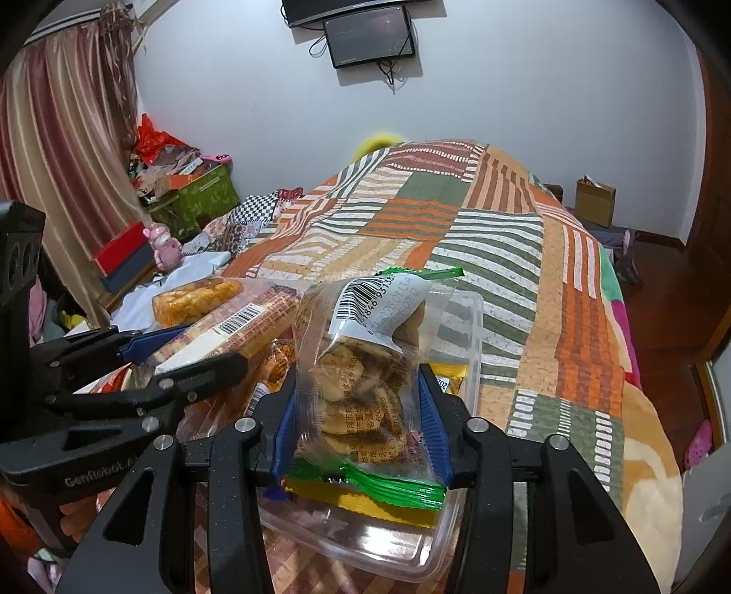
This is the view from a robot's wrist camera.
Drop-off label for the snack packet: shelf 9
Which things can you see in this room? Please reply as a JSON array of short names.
["bed", "patchwork bedspread", "packaged snacks", "clear plastic container", "black gripper", "curtain", "wall-mounted screen", "cardboard box", "pink toy"]

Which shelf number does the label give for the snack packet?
The label says the snack packet should go on shelf 9.

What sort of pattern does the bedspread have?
It has a patchwork pattern with many striped blocks.

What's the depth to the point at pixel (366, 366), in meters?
0.097

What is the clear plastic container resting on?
The clear plastic container is resting on the bed.

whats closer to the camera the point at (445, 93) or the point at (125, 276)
point at (125, 276)

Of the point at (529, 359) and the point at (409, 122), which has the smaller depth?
point at (529, 359)

